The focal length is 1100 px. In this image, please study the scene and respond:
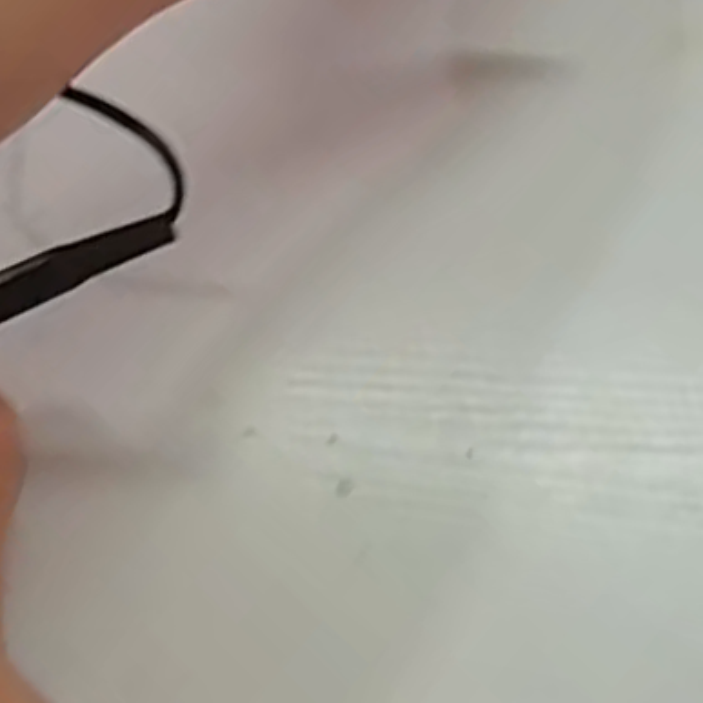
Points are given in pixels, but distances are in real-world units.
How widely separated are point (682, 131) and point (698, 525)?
0.502 ft

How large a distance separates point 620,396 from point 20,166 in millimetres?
231

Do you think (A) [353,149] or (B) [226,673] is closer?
(B) [226,673]

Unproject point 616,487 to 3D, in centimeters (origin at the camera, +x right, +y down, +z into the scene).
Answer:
(8.2, 4.1, 35.7)

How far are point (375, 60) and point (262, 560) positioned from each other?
196mm

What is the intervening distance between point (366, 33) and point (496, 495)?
0.19m

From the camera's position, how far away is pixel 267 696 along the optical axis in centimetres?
33.5

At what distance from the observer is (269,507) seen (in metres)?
0.35

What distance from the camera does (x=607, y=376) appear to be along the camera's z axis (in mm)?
376

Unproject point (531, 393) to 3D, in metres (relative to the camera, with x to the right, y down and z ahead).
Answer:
(0.059, 0.013, 0.372)

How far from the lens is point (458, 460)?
36.2 centimetres

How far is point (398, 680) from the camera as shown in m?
0.34

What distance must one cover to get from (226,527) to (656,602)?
0.427 ft

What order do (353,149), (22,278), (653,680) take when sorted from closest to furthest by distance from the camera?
(22,278)
(653,680)
(353,149)

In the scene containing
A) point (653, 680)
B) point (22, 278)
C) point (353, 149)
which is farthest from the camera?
point (353, 149)

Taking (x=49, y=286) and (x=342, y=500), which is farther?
(x=342, y=500)

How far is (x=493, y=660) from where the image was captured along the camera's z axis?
339 millimetres

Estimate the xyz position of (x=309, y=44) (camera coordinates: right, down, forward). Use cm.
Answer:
(-1.6, -12.0, 42.0)

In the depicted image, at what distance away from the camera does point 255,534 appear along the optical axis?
1.152 ft

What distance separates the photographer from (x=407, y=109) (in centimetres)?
41.8

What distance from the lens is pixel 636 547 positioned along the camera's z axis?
0.35 metres

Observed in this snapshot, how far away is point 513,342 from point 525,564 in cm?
7.4
